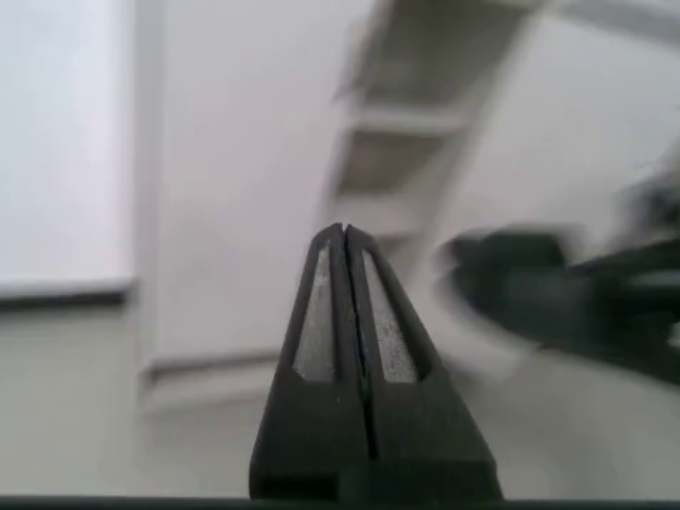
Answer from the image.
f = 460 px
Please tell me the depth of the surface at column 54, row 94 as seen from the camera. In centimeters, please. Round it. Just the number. 48
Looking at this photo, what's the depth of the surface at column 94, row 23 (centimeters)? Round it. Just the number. 46
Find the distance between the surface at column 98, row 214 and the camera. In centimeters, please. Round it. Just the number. 59
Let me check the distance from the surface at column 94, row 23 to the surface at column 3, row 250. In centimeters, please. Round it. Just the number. 31
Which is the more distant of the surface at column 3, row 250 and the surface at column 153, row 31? surface at column 3, row 250
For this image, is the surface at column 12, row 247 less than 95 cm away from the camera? yes
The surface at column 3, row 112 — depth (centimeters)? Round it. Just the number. 47
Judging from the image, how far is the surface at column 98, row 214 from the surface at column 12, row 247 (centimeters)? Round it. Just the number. 11
